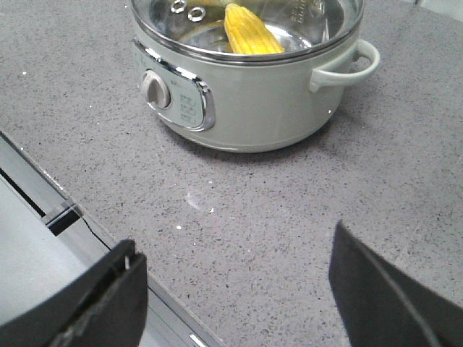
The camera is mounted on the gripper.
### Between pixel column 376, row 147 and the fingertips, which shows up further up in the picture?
Pixel column 376, row 147.

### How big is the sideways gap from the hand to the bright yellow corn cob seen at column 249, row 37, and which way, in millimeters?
18mm to the right.

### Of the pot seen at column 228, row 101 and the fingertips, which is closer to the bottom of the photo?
The fingertips.

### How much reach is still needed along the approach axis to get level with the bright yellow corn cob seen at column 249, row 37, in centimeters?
Approximately 33.1cm.

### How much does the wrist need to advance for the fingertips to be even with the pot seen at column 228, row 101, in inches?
Approximately 9.2in.

